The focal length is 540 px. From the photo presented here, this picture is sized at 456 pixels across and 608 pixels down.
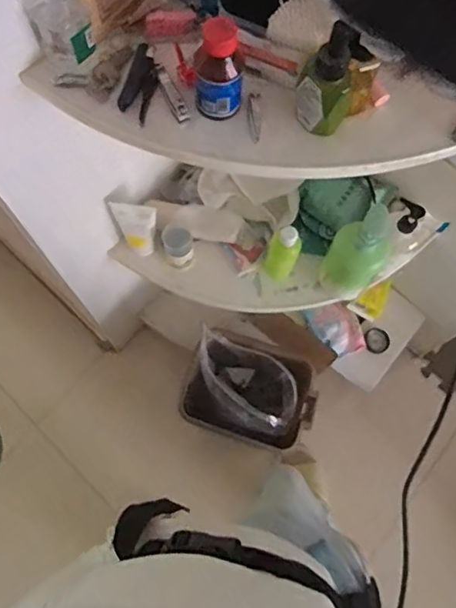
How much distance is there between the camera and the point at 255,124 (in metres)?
0.505

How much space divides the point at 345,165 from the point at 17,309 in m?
1.291

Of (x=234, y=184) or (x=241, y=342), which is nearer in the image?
(x=234, y=184)

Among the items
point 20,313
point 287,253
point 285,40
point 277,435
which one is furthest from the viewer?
point 20,313

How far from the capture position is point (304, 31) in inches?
18.09

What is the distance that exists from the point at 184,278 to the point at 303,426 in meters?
0.407

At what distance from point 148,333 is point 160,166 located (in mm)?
634

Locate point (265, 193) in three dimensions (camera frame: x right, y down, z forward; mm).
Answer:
(68, -199, 964)

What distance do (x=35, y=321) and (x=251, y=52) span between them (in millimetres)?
1236

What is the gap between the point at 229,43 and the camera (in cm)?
42.6

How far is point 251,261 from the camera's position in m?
1.004

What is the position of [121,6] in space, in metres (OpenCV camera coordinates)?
(-0.109, -0.304, 0.522)

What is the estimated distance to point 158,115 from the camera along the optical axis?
51.3cm

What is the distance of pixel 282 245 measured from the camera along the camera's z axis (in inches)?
33.42

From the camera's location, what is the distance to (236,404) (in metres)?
1.155

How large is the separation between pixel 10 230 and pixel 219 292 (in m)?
0.933

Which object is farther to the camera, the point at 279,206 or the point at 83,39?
the point at 279,206

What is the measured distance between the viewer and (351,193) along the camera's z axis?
98.0 centimetres

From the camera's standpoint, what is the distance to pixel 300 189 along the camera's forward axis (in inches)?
38.93

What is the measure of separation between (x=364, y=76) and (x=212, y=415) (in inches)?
32.79

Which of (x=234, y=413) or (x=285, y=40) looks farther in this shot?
(x=234, y=413)

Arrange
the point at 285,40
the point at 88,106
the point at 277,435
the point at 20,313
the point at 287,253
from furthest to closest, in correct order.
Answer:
the point at 20,313 > the point at 277,435 > the point at 287,253 > the point at 88,106 > the point at 285,40

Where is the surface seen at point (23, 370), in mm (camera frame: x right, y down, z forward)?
(-563, 181, 1513)
